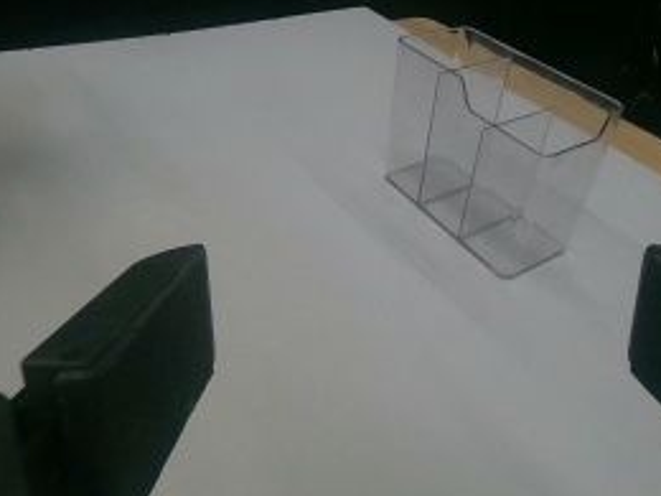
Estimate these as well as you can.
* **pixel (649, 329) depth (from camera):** 8.7 cm
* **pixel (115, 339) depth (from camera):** 6.6 cm
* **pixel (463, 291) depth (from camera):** 31.7 cm
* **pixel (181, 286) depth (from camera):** 8.1 cm
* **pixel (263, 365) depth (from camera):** 27.1 cm
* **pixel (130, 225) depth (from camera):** 34.5 cm
